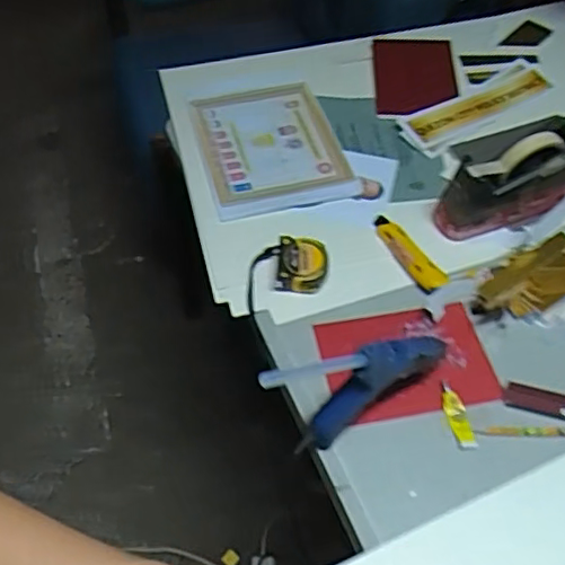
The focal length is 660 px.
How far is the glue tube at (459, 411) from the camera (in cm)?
72.9
